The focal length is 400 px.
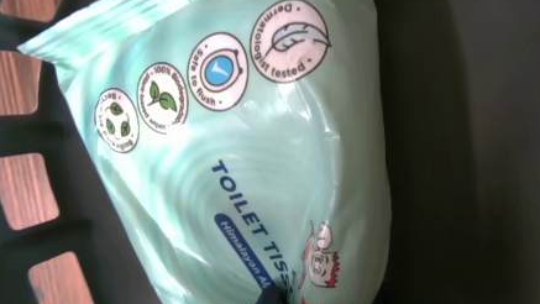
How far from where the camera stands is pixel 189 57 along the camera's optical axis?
97mm

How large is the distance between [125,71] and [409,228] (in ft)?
0.268

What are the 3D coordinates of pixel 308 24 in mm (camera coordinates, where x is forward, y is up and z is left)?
(79, 25, -8)

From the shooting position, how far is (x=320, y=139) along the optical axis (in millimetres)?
80

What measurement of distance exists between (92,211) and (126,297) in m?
0.029

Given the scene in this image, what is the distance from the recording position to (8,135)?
4.83 inches

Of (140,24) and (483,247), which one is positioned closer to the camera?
(483,247)

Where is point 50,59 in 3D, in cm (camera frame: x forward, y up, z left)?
(12.2, 2.6, 6.2)

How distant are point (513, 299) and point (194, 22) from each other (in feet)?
0.322

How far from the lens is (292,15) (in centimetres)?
8.2

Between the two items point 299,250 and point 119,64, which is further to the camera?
point 119,64

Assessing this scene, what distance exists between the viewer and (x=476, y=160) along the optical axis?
0.085 metres

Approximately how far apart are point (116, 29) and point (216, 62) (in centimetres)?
3.4

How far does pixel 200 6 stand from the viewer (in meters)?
0.098

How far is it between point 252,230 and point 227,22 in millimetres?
47

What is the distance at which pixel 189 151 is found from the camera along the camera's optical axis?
0.099 m

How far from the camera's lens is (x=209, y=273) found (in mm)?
101

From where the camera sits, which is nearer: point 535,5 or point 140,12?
point 535,5

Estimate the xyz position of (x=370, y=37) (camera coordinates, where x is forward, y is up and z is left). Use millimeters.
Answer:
(81, 23, -21)

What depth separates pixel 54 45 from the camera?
4.64 inches

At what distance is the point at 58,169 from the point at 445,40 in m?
0.116
